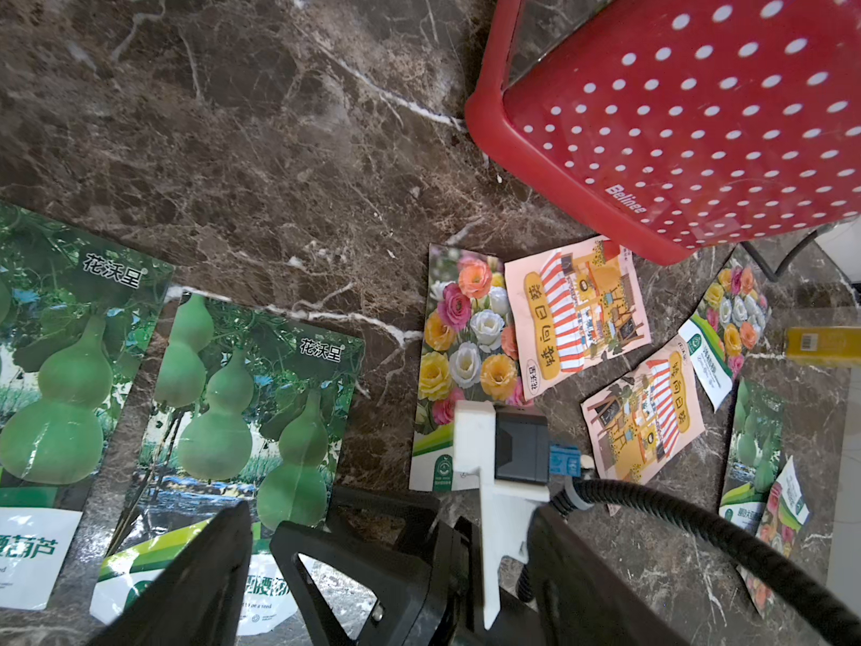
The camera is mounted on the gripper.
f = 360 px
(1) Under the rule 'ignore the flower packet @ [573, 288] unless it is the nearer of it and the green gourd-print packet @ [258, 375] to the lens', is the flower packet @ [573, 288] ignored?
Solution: Yes
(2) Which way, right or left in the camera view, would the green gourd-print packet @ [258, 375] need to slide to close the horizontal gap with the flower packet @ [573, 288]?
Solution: Right
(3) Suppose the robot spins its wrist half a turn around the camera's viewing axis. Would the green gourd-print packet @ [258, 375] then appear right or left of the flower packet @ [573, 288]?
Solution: Right
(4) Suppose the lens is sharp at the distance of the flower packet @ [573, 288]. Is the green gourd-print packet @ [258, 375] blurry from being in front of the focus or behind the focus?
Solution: In front of the focus
